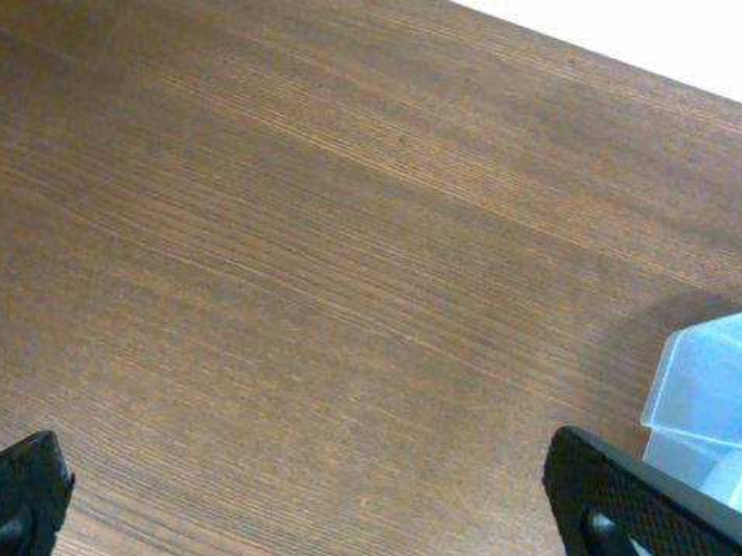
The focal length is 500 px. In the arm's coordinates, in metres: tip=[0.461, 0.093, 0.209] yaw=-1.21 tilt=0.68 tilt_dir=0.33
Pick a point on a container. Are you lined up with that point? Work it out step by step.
Container: at (724, 410)
Where the gripper would land if lowered vertically: (301, 414)
Error right in the picture: about 0.260 m
Error up in the picture: about 0.004 m
Picture right, in the arm's axes = (cos(yaw), sin(yaw)) = (cos(-1.21), sin(-1.21)) = (0.353, -0.936)
Picture up, in the arm's axes = (-sin(yaw), cos(yaw)) = (0.936, 0.353)
Move = error right * picture right + error up * picture up = 0.260 * (0.353, -0.936) + 0.004 * (0.936, 0.353) = (0.096, -0.242) m
Goal = tip + move = (0.461, 0.093) + (0.096, -0.242) = (0.557, -0.149) m
Distance to move = sqrt(0.096^2 + (-0.242)^2) = 0.260 m
Lined up (within 0.02 m)? 0.260 >= 0.02, so no
